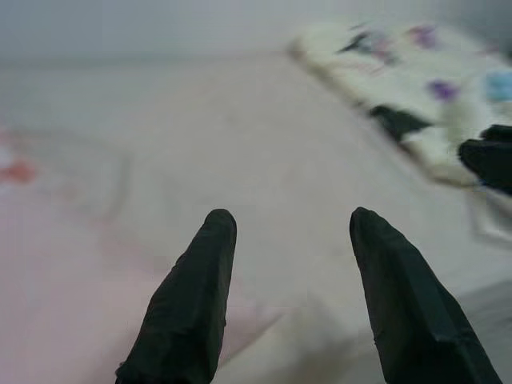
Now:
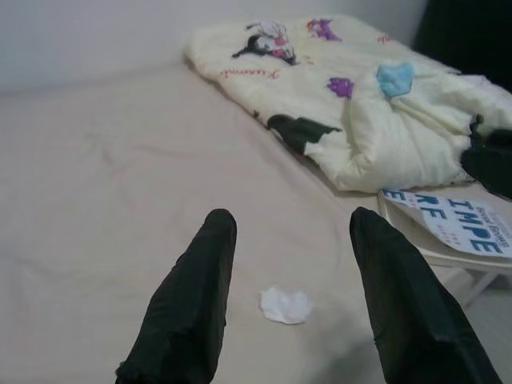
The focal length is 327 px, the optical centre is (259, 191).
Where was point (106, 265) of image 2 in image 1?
[232, 201]
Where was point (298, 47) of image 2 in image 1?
[400, 50]
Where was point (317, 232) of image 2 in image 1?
[410, 209]
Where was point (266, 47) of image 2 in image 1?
[370, 47]
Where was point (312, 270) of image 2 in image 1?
hidden
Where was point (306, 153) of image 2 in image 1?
[402, 142]
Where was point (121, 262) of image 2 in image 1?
[244, 201]
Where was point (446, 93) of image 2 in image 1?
out of view
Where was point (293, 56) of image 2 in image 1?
[395, 57]
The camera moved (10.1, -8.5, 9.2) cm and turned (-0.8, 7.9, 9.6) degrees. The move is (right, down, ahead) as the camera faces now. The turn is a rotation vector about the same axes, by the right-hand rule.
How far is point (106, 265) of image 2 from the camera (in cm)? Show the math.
In image 1: (232, 201)
Lens distortion: small
Corrected for the turn = (232, 201) rotated by (0.8, -7.9, -9.6) degrees = (188, 205)
Disparity in x = 188 - 106 = 82 px
Pixels from centre = 188 - 259 = -71 px
Depth = (focal length × move right - pixels from centre × move ahead) / disparity = (327 × 10.1 - (-71) × 9.2) / 82 = (3302.7 - (-653.2)) / 82 = 3955.9 / 82 = 48.2 cm
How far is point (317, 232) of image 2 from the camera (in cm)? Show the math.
In image 1: (410, 209)
Lens distortion: small
Corrected for the turn = (410, 209) rotated by (0.8, -7.9, -9.6) degrees = (359, 183)
Disparity in y = 183 - 232 = -49 px
Pixels from centre = 183 - 191 = -8 px
Depth = (focal length × move down - pixels from centre × move ahead) / disparity = (327 × (-8.5) - (-8) × 9.2) / (-49) = (-2779.5 - (-73.6)) / (-49) = -2705.9 / (-49) = 55.2 cm
